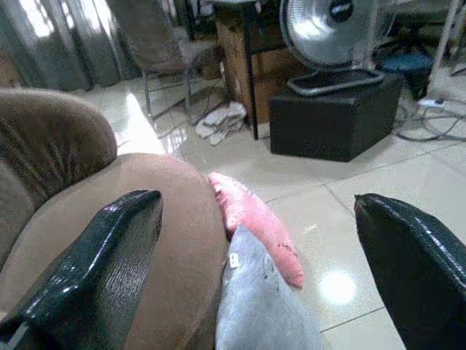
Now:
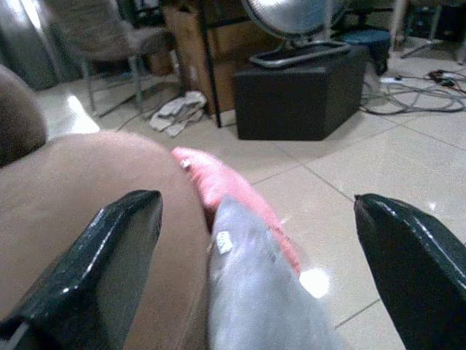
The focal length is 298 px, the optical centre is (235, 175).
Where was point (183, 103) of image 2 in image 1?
[225, 114]
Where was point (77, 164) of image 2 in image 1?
[137, 184]
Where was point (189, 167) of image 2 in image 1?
[220, 192]
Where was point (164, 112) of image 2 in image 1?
[208, 121]
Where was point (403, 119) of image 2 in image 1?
[434, 147]
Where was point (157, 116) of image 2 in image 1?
[203, 123]
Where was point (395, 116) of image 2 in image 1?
[426, 143]
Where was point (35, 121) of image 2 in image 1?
[108, 141]
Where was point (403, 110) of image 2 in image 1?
[436, 137]
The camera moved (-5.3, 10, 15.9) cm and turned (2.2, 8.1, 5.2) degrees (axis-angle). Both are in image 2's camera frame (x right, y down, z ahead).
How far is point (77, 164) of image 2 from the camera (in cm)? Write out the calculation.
Match in image 1: (137, 184)
Lens distortion: small
Without the rotation = (137, 184) rotated by (-2.2, -8.1, -5.2) degrees = (89, 208)
Disparity in y = 208 − 164 = 44 px
Pixels from centre = 208 − 175 = 33 px
Depth = (focal length × move down − pixels from centre × move ahead) ÷ disparity = (298 × 10 − 33 × 15.9) ÷ 44 = (2980 − 524.7) ÷ 44 = 2455.3 ÷ 44 = 55.8 cm
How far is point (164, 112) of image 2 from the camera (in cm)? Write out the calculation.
Match in image 1: (208, 121)
Lens distortion: small
Without the rotation = (208, 121) rotated by (-2.2, -8.1, -5.2) degrees = (161, 136)
Disparity in y = 136 − 112 = 24 px
Pixels from centre = 136 − 175 = -39 px
Depth = (focal length × move down − pixels from centre × move ahead) ÷ disparity = (298 × 10 − (-39) × 15.9) ÷ 24 = (2980 − (-620.1)) ÷ 24 = 3600.1 ÷ 24 = 150.0 cm
